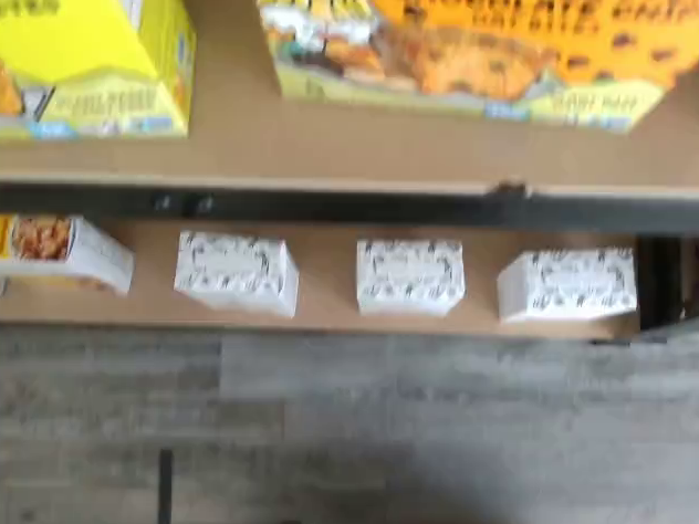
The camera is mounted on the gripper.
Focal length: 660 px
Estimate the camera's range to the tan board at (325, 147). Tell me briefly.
It's 298 mm away.
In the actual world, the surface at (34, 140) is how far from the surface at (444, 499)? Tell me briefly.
roughly 803 mm
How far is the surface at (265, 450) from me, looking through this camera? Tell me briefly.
Maybe 964 mm.
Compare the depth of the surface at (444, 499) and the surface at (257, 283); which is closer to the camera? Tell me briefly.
The surface at (257, 283) is closest.
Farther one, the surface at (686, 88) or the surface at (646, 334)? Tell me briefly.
The surface at (646, 334).
